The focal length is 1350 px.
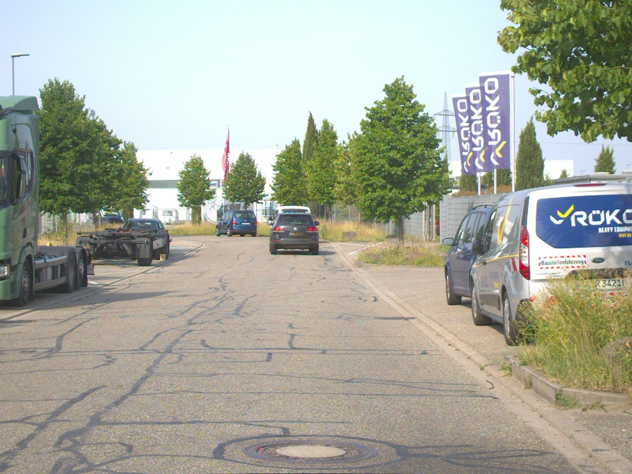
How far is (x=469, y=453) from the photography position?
342 inches

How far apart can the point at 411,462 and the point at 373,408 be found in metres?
2.25

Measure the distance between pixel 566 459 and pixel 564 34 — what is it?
12.0ft

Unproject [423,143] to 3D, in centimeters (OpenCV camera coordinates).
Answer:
(333, -287, 4207)

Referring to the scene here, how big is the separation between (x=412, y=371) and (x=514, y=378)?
125 cm

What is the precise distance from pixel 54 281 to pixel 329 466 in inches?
753

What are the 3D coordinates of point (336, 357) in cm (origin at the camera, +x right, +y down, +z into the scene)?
(22, 129, 1461)

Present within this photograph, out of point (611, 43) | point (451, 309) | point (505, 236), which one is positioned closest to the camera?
point (611, 43)

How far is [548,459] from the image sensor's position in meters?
8.43

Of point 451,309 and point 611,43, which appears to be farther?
point 451,309

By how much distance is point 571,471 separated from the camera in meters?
8.10

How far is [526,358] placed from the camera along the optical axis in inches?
494

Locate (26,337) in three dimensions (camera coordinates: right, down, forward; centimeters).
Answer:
(-384, 132, 1793)

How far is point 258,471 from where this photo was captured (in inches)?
314

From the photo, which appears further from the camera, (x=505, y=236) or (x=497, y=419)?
(x=505, y=236)

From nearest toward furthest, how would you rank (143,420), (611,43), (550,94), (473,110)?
(143,420), (611,43), (550,94), (473,110)

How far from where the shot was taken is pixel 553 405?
1066cm

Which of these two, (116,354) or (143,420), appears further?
(116,354)

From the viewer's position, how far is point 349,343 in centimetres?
1649

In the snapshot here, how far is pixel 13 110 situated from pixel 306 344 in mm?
10165

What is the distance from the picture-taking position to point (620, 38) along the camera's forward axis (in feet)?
35.0

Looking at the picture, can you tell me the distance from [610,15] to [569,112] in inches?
52.8

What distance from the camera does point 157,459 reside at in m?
8.34
